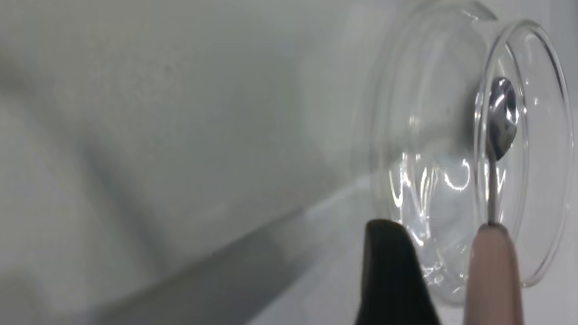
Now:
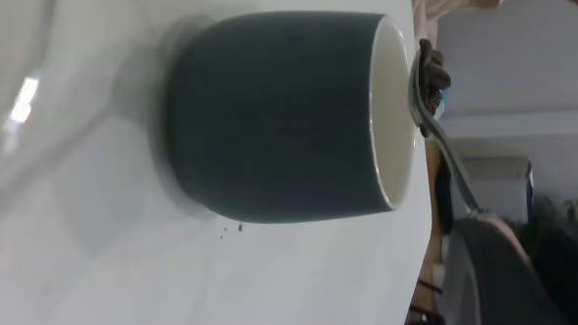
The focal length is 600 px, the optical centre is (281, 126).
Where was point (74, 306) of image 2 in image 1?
[551, 122]
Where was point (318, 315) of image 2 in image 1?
out of view
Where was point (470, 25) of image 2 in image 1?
out of view
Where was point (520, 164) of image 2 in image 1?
out of view
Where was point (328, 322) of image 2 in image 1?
out of view
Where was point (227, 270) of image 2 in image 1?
out of view
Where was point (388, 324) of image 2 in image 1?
out of view
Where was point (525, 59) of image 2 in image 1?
out of view
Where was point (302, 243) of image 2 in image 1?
out of view
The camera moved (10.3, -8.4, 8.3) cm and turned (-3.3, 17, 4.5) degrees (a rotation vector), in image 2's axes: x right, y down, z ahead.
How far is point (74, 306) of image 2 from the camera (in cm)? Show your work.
Match in image 1: (551, 122)
Lens distortion: small
With the camera's turn undone = (551, 122) rotated by (3.3, -17, -4.5) degrees = (355, 76)
Shift in x = 355 - 74 = 281 px
Pixels from centre = 355 - 281 = 74 px
Depth = (focal length × move right - pixels from centre × move ahead) / shift = (600 × 10.3 - 74 × 8.3) / 281 = (6180 - 614.2) / 281 = 5565.8 / 281 = 19.8 cm
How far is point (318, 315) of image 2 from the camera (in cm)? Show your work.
Match in image 1: out of view, so can't triangulate
Depth by eye ≈ 41.8 cm
